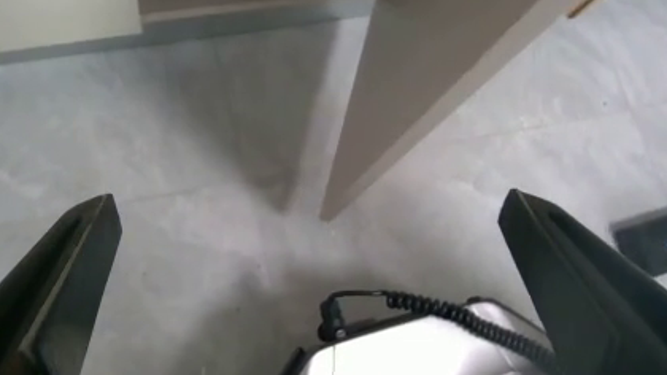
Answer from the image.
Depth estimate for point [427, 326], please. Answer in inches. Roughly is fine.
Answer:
22
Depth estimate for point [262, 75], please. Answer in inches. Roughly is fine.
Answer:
35
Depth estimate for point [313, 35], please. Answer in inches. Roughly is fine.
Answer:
37
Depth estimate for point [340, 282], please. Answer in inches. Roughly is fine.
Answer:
32
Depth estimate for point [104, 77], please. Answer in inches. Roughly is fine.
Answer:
32
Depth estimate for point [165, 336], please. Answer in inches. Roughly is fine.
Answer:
28
